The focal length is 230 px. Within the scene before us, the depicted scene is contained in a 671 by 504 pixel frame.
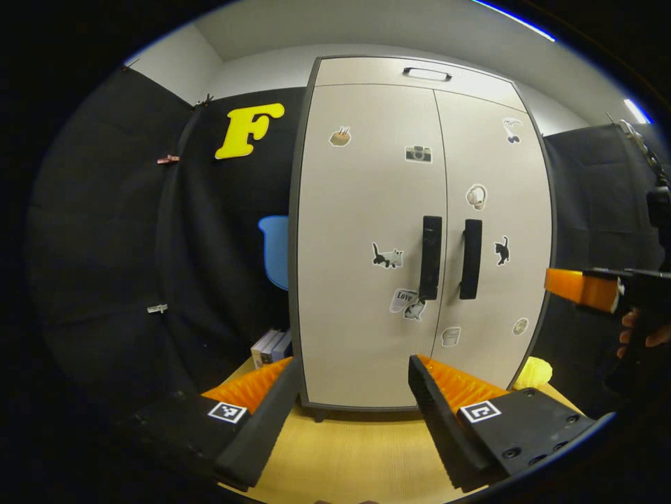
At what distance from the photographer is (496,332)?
330 millimetres

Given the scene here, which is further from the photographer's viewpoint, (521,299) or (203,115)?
(203,115)

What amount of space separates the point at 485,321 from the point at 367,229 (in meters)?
0.298

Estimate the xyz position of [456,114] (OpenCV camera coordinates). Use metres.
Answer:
(0.231, -0.314, 0.315)

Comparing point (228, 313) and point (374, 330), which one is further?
point (228, 313)

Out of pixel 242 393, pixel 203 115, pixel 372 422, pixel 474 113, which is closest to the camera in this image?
pixel 242 393

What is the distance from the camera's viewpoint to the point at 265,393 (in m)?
0.091

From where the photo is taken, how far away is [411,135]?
334mm

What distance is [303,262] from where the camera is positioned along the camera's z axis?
373 millimetres

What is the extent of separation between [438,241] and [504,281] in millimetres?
178

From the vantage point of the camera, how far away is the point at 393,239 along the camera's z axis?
0.350 metres

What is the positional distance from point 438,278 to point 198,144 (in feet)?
3.450

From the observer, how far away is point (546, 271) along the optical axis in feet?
0.999

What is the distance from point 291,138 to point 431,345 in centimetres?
87.6

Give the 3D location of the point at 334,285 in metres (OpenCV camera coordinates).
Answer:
(-0.002, 0.064, 0.370)

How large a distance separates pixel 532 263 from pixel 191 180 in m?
1.130

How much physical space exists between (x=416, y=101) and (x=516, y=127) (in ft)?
0.772

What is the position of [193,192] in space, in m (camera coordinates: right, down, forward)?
(-0.578, -0.270, 0.747)

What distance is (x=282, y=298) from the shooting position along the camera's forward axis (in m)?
0.809

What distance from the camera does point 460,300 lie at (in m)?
0.338

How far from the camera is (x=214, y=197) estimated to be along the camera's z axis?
2.536 feet

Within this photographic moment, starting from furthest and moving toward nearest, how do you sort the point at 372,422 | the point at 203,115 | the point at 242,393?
the point at 203,115, the point at 372,422, the point at 242,393
